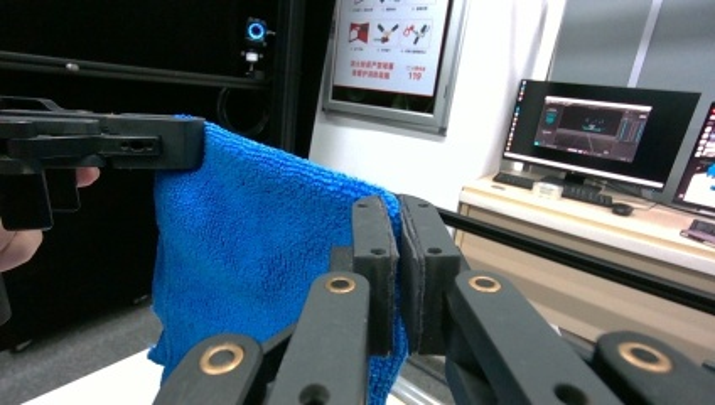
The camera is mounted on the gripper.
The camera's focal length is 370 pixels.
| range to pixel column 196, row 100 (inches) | 53.5 |
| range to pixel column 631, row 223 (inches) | 45.9 |
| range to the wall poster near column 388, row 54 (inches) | 58.1 |
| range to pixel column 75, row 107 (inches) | 42.1 |
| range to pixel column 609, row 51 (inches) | 61.2 |
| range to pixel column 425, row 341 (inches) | 3.2 |
